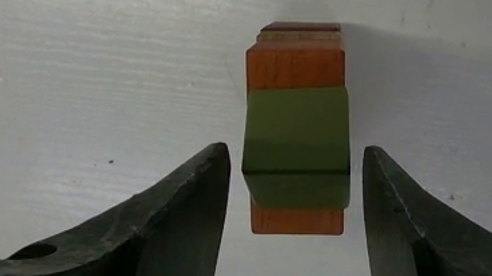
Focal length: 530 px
What's the horizontal offset of the olive-green block near (297, 128) from the tool tip in this view? -> 0.1 cm right
